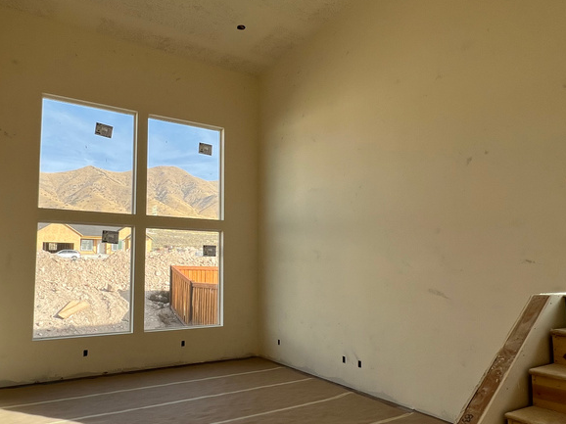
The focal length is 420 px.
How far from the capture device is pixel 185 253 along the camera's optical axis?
6163 millimetres

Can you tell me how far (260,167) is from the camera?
22.7 ft

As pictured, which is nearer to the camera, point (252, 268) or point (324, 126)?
point (324, 126)

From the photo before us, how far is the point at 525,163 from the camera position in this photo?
3678 mm

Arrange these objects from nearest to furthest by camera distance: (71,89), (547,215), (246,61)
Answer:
(547,215)
(71,89)
(246,61)

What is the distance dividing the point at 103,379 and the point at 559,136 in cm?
537

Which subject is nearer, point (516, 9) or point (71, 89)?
point (516, 9)

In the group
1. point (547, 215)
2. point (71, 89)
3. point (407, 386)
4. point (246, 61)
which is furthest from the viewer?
point (246, 61)

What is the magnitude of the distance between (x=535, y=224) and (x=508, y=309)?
72cm

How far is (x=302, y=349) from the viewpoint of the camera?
572cm

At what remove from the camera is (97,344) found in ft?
17.0

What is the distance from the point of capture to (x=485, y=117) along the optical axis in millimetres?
3986

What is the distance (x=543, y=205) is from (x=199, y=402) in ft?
11.9

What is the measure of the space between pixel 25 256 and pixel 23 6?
3.05 metres

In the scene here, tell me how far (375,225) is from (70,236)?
3808 mm

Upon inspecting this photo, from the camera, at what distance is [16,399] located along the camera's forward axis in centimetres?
416

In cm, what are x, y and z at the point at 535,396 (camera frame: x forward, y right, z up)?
(204, 115, -86)

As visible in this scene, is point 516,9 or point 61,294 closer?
point 516,9

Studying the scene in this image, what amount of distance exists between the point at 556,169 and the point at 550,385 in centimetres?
206

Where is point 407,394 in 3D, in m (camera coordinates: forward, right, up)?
(4.30, 1.23, -1.85)

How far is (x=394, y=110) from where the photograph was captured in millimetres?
4794

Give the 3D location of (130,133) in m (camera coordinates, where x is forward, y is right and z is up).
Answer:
(5.83, -2.18, 1.10)

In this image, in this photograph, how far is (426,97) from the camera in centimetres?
449
